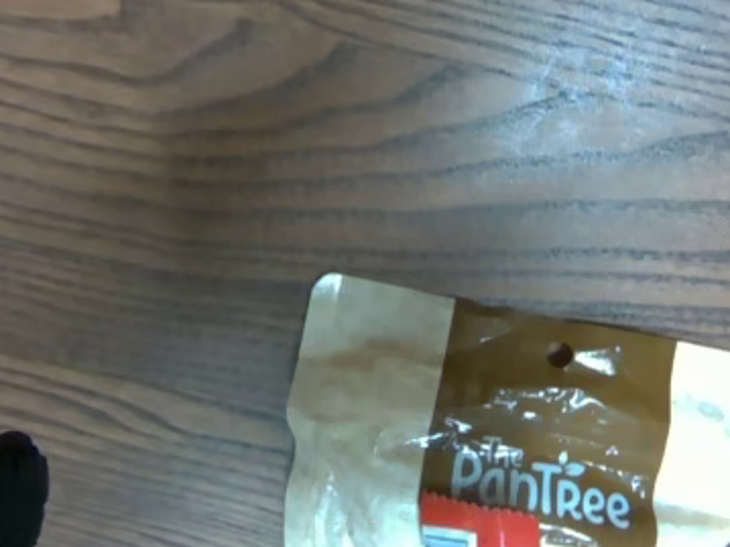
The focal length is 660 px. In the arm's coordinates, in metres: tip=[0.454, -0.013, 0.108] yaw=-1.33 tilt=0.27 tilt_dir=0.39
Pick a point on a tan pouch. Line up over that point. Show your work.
Tan pouch: at (576, 421)
Where the gripper would land: (395, 281)
Offset right in the picture: about 0.054 m
Offset up in the picture: about -0.038 m
Picture right, in the arm's axes = (cos(yaw), sin(yaw)) = (cos(-1.33), sin(-1.33)) = (0.238, -0.971)
Picture up, in the arm's axes = (-sin(yaw), cos(yaw)) = (0.971, 0.238)
Move = offset right * picture right + offset up * picture up = 0.054 * (0.238, -0.971) + (-0.038) * (0.971, 0.238) = (-0.024, -0.061) m
Target = tip + move = (0.454, -0.013) + (-0.024, -0.061) = (0.430, -0.074) m
Distance to move = sqrt((-0.024)^2 + (-0.061)^2) = 0.066 m
Lined up before moving (within 0.02 m)? 0.066 >= 0.02, so no
